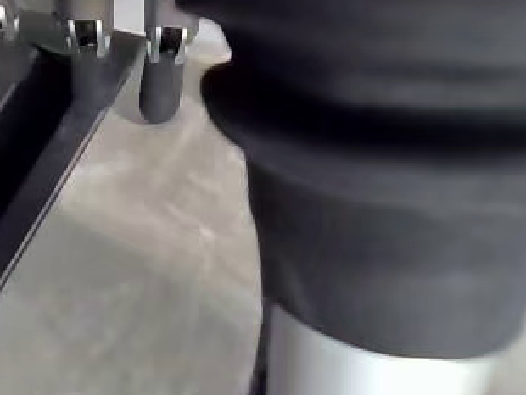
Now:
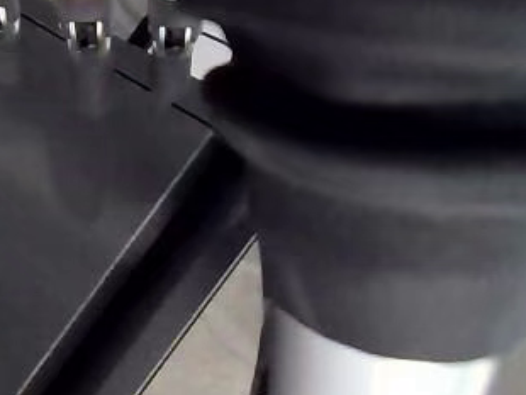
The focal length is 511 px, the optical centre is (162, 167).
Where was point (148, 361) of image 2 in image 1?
out of view
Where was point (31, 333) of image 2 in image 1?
out of view
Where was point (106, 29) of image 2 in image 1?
on the gripper
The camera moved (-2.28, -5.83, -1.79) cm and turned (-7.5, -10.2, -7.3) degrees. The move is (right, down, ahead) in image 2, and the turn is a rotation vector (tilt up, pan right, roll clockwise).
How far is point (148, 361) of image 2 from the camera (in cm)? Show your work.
Same point in image 1: out of view, so can't triangulate
Depth ≈ 18.4 cm
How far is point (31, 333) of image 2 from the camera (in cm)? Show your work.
Same point in image 1: out of view, so can't triangulate
Depth ≈ 21.3 cm
